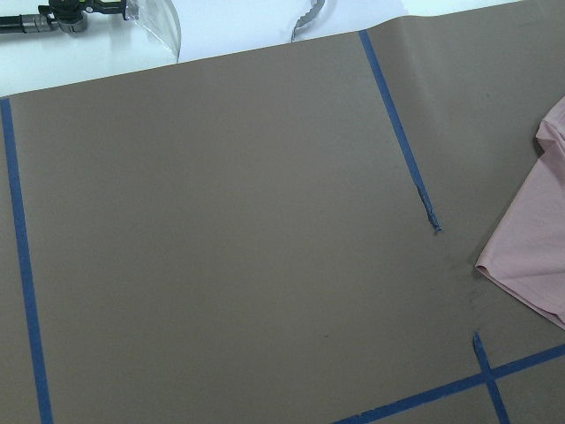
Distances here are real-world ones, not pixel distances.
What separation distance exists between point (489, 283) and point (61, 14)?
603mm

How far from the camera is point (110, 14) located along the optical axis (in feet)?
1.85

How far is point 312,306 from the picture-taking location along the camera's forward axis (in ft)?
1.32

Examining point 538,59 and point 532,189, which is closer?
point 532,189

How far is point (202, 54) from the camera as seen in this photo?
56.0cm

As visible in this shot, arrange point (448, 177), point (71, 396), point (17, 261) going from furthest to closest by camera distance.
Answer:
point (448, 177)
point (17, 261)
point (71, 396)

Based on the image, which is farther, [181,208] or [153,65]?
[153,65]

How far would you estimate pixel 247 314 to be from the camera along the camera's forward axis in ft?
1.29

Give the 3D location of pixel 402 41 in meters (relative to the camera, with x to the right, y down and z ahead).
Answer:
(0.141, -0.205, 0.485)

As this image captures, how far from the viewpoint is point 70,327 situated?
37.6 centimetres

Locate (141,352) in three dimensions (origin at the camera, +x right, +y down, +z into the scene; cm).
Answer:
(-13.0, 12.7, 37.7)

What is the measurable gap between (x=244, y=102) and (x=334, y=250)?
18.6cm

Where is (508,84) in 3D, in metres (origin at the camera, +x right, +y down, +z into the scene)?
(0.267, -0.154, 0.486)

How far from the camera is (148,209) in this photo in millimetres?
409

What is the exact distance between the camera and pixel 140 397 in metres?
0.37

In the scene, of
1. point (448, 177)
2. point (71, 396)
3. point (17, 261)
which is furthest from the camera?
point (448, 177)

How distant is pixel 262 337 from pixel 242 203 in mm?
134

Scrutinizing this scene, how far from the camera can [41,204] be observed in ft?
1.31

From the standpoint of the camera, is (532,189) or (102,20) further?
(102,20)

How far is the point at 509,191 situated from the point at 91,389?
467 millimetres

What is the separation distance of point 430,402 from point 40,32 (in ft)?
2.12

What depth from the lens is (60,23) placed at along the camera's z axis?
53.0 cm

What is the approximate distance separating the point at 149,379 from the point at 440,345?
278 mm
